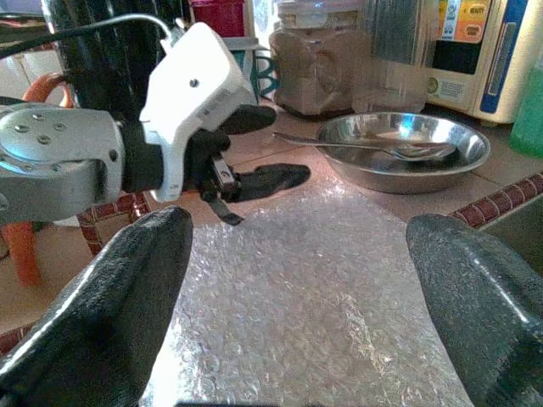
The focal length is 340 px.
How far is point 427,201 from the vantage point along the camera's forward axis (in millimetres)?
293

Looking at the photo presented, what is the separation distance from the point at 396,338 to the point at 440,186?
18.0 cm

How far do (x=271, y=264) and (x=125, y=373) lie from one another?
15.2 centimetres

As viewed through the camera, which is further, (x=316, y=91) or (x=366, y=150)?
(x=316, y=91)

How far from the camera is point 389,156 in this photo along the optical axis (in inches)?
14.48

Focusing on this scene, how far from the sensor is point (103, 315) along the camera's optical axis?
57 millimetres

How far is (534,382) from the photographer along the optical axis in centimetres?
5.6

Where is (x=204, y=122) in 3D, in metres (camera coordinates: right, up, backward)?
(-0.039, 0.044, -0.199)

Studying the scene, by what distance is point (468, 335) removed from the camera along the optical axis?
0.071 meters

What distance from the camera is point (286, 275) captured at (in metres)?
0.203

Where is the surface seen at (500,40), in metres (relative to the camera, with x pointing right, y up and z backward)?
(0.235, 0.162, -0.348)

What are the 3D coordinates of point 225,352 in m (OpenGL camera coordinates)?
(-0.022, -0.075, -0.165)

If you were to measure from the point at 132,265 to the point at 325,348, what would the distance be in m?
0.121

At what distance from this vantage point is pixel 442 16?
39.3 centimetres

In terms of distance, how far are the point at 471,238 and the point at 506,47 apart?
1.214ft

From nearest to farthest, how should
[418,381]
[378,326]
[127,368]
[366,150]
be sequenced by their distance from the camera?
[127,368] < [418,381] < [378,326] < [366,150]

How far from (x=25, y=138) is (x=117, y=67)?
0.881 ft

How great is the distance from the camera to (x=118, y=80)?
404mm

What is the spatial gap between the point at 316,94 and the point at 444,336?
40.2cm

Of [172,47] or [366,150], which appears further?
[366,150]

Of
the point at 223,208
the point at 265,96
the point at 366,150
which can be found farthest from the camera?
the point at 265,96

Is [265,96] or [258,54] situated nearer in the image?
[258,54]

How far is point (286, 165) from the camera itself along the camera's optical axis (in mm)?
269
